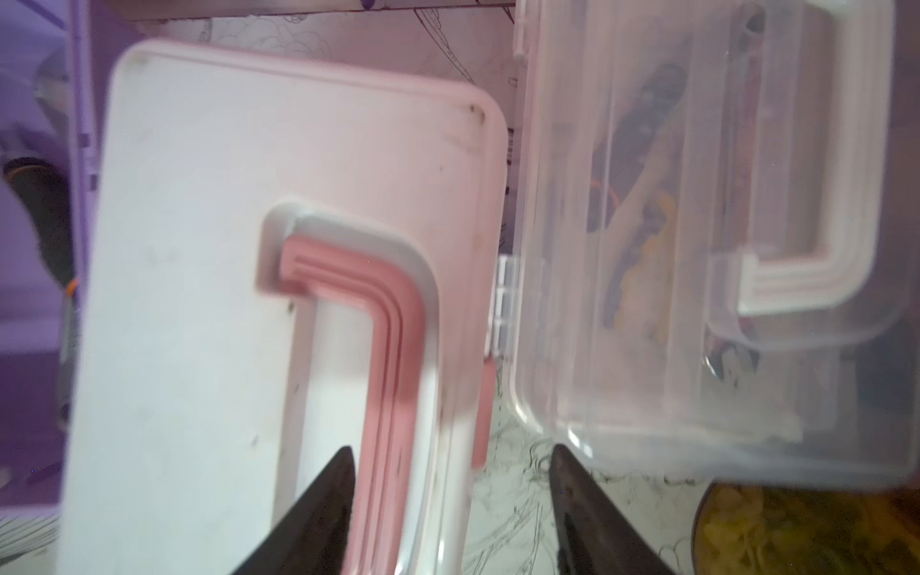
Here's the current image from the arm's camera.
The left/right displacement of the pink latch located at (327, 272) relative to the tool tip is 1.7 inches left.
The fingertips would draw level with the pink latch located at (327, 272) after a forward move of 1.5 inches.
For the fingers to point right at the pink latch located at (327, 272), the wrist-cam view says move up.
